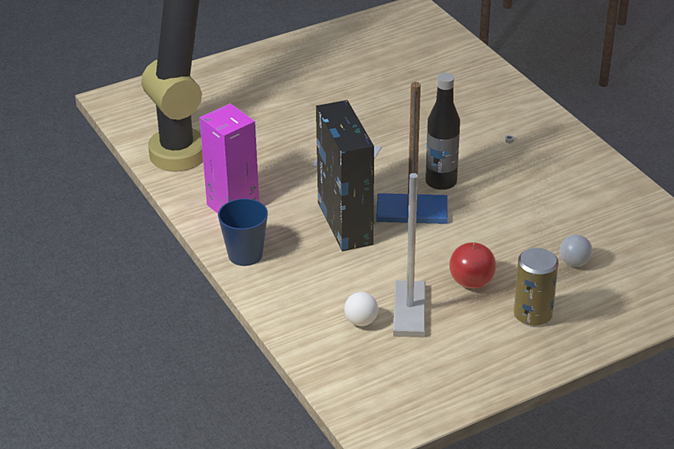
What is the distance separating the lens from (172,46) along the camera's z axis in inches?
103.98

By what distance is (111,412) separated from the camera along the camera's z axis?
3.39 meters

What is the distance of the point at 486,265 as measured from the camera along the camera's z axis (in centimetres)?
246.1

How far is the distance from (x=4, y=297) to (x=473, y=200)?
151.3 cm

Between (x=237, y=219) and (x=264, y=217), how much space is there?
2.23 inches

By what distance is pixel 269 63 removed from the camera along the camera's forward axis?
307.7 centimetres

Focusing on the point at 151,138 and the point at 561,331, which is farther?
the point at 151,138

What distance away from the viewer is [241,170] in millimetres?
2599

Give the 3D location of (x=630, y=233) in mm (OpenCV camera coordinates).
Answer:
(529, 16, 2620)

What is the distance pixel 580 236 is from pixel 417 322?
0.34 metres

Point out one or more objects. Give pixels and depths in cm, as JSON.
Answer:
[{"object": "cup", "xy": [243, 230], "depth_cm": 249.1}, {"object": "bottle", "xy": [443, 137], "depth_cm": 265.1}]

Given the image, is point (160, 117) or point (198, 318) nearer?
point (160, 117)

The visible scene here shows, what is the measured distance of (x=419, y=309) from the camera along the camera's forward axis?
2.44 metres

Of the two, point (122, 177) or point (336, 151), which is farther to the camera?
point (122, 177)

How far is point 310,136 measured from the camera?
2.87m

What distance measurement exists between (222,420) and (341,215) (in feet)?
3.26

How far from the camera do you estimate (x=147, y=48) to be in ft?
15.25

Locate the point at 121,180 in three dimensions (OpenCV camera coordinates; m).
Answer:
(-0.607, -0.124, 4.096)
